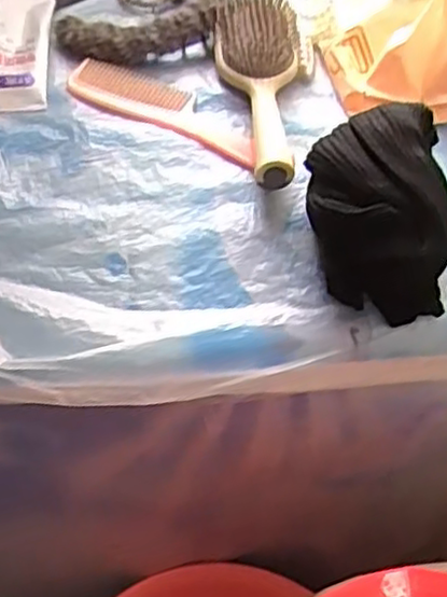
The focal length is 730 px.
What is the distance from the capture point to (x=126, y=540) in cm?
72.7

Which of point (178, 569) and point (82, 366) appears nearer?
point (82, 366)

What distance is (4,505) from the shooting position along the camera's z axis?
2.149 ft

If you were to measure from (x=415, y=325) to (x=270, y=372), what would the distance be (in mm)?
114

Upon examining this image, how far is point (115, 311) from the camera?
536 mm

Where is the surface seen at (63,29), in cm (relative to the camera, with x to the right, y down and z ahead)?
(-14.3, -23.6, 68.1)

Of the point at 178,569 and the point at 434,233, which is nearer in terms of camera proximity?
the point at 434,233

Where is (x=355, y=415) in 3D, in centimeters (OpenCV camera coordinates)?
(10.7, 9.5, 58.4)

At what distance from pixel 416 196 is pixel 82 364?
0.844 feet

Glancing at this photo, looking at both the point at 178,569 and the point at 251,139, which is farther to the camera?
the point at 178,569

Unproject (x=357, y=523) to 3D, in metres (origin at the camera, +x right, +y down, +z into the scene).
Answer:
(0.140, 0.235, 0.744)

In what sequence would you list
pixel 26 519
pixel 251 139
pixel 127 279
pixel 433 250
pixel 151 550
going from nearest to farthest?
pixel 433 250 < pixel 127 279 < pixel 251 139 < pixel 26 519 < pixel 151 550

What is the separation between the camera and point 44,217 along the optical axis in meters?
0.575

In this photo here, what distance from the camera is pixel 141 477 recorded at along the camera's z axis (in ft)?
2.107

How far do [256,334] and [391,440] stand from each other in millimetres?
180

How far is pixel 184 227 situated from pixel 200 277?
44 mm

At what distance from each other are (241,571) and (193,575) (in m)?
0.057

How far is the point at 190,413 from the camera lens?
55.8cm

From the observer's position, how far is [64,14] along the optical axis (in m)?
0.704

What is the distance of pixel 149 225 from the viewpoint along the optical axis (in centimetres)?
57.6

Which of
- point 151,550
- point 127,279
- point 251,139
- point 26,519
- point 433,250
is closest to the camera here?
point 433,250

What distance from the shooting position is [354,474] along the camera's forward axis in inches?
26.15

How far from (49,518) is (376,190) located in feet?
1.402
